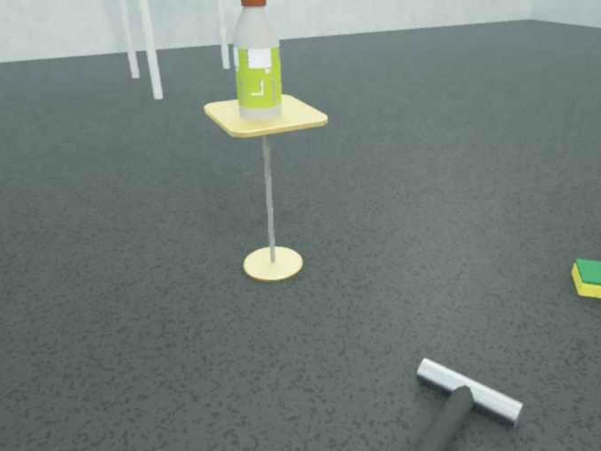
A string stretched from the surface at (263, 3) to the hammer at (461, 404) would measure 49.5 cm.
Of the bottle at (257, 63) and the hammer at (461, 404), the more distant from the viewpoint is the bottle.
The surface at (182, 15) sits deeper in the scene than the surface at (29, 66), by 36.4 cm.
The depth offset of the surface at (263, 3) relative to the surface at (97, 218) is -36.0 cm.
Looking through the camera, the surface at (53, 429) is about 52.5 cm away.
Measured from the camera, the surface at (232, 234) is 87.7 cm away.
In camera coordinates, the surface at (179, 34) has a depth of 263.9 cm.
